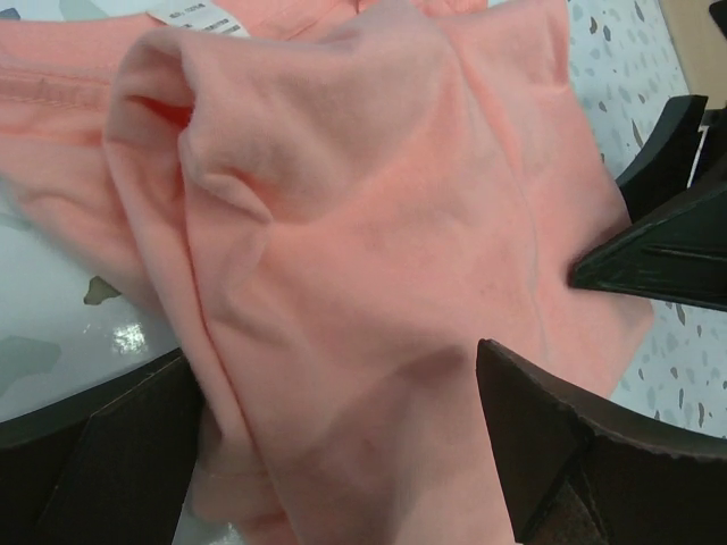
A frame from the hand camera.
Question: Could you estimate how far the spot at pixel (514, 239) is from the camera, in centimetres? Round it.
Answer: Roughly 19 centimetres.

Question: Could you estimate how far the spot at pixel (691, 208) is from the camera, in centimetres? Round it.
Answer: Roughly 20 centimetres.

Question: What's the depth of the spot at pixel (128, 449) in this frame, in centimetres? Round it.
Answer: Roughly 9 centimetres.

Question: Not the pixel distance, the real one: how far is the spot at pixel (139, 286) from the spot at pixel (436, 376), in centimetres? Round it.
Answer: Roughly 10 centimetres.

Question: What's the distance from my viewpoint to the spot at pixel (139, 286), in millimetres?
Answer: Roughly 138 millimetres.

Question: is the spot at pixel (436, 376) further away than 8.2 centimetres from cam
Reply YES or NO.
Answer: YES.

